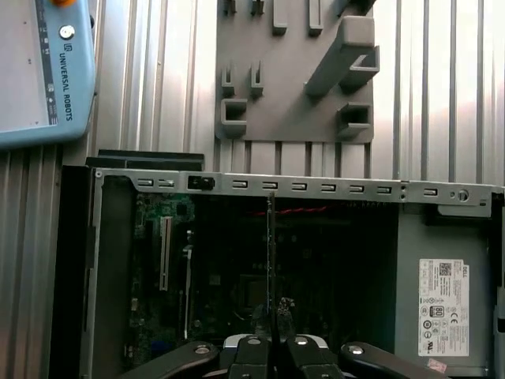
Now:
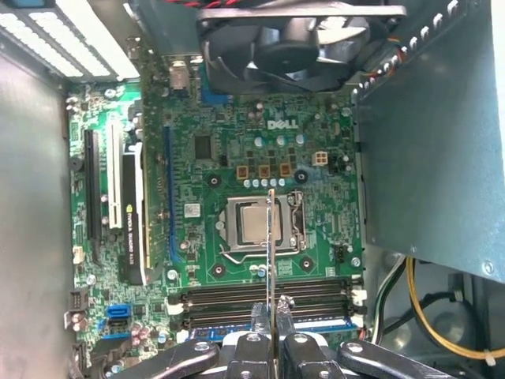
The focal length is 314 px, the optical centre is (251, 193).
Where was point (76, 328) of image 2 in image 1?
[130, 355]
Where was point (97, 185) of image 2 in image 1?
[153, 259]
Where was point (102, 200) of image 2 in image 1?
[156, 270]
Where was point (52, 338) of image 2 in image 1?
[117, 362]
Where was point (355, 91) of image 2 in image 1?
hidden
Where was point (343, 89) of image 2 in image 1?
hidden
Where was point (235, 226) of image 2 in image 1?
[243, 294]
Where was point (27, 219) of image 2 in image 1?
[112, 287]
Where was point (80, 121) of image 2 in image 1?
[143, 211]
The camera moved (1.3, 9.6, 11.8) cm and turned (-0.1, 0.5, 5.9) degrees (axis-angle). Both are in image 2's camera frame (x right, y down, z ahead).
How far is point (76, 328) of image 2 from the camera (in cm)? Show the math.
In image 1: (130, 355)
Lens distortion: small
Without the rotation = (130, 355) rotated by (0.1, -0.5, -5.9) degrees = (144, 367)
Shift in x = 144 - 76 = 68 px
Pixels from centre = 144 - 251 = -107 px
Depth = (focal length × move right - pixels from centre × move ahead) / shift = (314 × 1.3 - (-107) × 11.8) / 68 = (408.2 - (-1262.6)) / 68 = 1670.8 / 68 = 24.6 cm
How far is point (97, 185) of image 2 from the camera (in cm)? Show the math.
In image 1: (153, 259)
Lens distortion: small
Without the rotation = (153, 259) rotated by (0.1, -0.5, -5.9) degrees = (157, 268)
Shift in y = 268 - 185 = 83 px
Pixels from centre = 268 - 193 = 75 px
Depth = (focal length × move down - pixels from centre × move ahead) / shift = (314 × 9.6 - 75 × 11.8) / 83 = (3014.4 - 885) / 83 = 2129.4 / 83 = 25.7 cm
